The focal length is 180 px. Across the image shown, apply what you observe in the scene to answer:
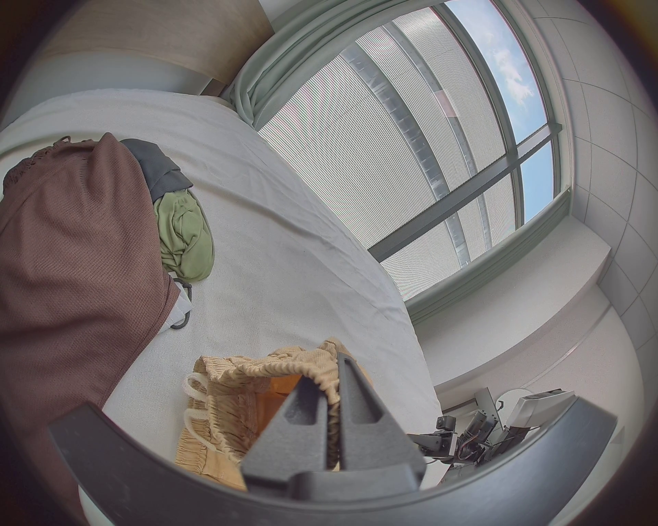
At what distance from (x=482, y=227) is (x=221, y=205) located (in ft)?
6.587

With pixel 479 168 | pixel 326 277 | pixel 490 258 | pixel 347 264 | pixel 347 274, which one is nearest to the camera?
pixel 326 277

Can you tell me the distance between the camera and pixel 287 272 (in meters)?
0.404

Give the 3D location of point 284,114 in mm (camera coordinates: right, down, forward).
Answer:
(-265, -912, 869)

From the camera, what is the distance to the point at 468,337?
1.490 m

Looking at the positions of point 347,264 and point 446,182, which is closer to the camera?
point 347,264

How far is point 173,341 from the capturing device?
0.497 feet

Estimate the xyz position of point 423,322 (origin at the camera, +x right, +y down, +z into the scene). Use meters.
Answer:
(1.160, 0.724, 1.939)

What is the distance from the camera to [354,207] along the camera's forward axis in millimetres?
1327

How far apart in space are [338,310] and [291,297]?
173mm

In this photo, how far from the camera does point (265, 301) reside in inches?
12.04

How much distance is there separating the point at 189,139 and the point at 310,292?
0.520 m

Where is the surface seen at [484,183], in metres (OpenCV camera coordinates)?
(1.273, -0.650, 1.074)

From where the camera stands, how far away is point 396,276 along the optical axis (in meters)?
1.644

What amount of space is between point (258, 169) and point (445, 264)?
178.8cm

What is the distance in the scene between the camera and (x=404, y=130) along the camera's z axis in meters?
0.969

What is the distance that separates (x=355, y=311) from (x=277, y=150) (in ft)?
3.539

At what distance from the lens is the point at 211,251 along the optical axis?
23.8 cm

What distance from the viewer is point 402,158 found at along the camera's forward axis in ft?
3.585

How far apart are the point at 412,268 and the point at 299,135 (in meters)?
1.452

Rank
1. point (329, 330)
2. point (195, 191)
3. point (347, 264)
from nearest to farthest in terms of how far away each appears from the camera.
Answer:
point (195, 191) → point (329, 330) → point (347, 264)

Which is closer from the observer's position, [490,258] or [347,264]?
[347,264]

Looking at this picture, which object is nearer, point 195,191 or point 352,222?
point 195,191
